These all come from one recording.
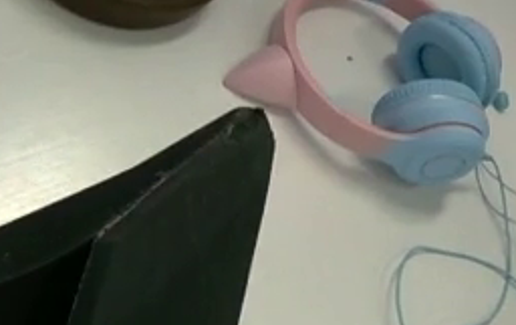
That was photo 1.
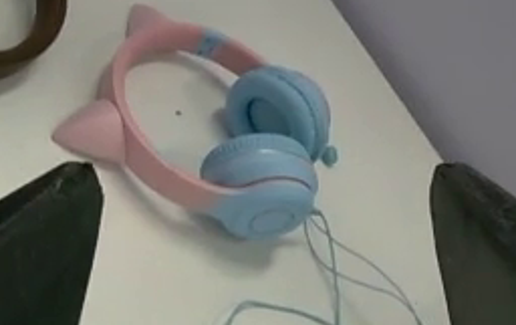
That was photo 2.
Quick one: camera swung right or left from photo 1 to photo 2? right
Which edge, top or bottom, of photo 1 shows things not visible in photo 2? bottom
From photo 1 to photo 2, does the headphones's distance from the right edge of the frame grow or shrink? grow
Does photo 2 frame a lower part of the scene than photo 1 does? no
